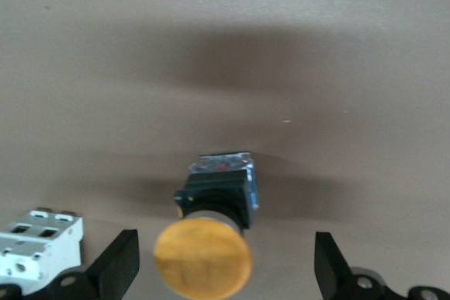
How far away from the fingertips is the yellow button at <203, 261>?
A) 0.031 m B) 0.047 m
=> B
